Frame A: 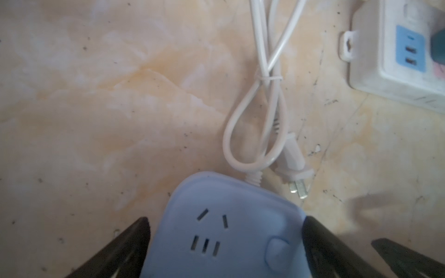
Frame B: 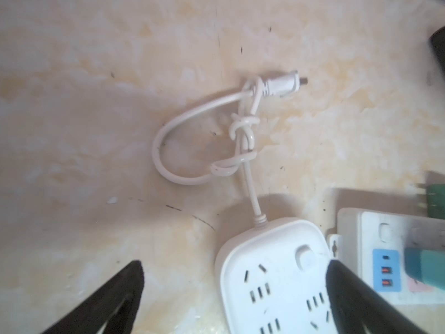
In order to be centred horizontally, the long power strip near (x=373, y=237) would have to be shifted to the left.
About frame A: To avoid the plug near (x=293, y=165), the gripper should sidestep left.
